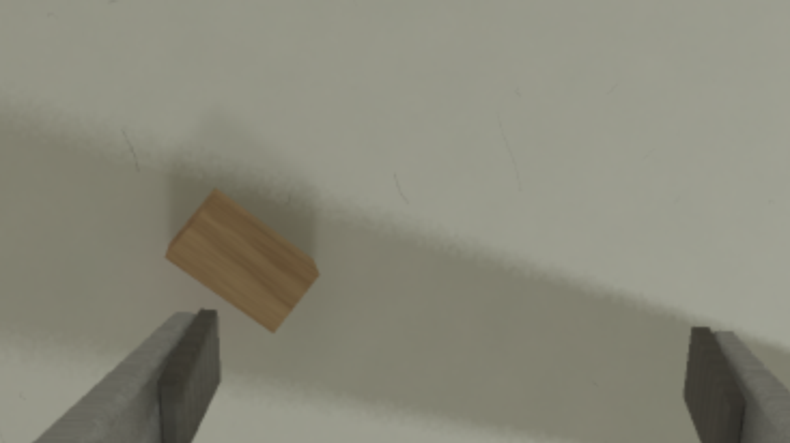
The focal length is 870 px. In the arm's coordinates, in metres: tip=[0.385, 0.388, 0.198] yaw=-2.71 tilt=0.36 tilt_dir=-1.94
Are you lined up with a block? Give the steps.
Block: pixel (242, 261)
Spot straight below the gripper: (326, 184)
Offset right in the image ≈ -0.025 m
Offset up in the image ≈ -0.019 m
Image right, in the arm's axes = (cos(yaw), sin(yaw)) = (cos(-2.71), sin(-2.71)) = (-0.908, -0.418)
Image up, in the arm's axes = (-sin(yaw), cos(yaw)) = (0.418, -0.908)
Move = offset right × image right + offset up × image up = -0.025 × (-0.908, -0.418) + (-0.019) × (0.418, -0.908) = (0.015, 0.028) m
New position = tip + move = (0.385, 0.388) + (0.015, 0.028) = (0.400, 0.416) m
Length of the move = √(0.015² + 0.028²) = 0.032 m
Lined up (within 0.02 m)? 0.032 ≥ 0.02, so no
